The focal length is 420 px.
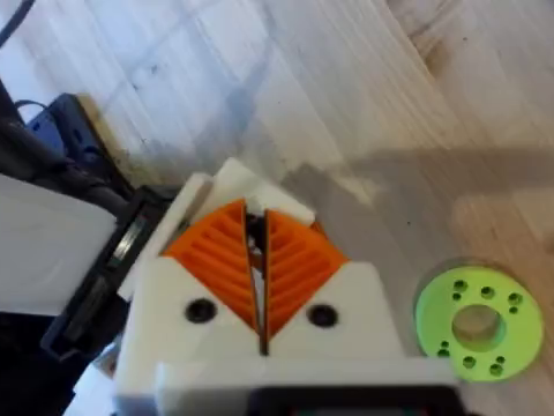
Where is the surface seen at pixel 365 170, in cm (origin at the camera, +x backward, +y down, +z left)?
(-35.9, -3.2, -7.4)

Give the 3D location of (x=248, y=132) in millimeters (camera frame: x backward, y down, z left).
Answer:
(-379, -68, 26)

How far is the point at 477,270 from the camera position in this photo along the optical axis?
33.2 cm

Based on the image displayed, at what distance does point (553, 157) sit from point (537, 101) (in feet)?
0.145

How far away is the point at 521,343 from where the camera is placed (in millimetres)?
328

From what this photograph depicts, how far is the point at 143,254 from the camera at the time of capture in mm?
196

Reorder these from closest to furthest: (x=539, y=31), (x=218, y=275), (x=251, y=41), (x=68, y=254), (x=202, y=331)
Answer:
(x=202, y=331), (x=218, y=275), (x=68, y=254), (x=539, y=31), (x=251, y=41)

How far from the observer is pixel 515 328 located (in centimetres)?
32.8

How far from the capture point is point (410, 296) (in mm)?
362

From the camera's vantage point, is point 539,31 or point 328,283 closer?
point 328,283

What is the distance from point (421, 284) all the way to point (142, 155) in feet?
0.922

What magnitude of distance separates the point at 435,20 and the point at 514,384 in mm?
297

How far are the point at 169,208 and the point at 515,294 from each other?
0.274 meters

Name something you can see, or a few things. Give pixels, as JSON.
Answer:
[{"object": "wedge", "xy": [253, 236]}]

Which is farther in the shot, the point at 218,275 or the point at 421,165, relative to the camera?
the point at 421,165

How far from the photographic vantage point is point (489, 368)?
34.4 centimetres

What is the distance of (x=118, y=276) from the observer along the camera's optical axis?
0.199 metres

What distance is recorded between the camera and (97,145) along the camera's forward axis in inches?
16.05
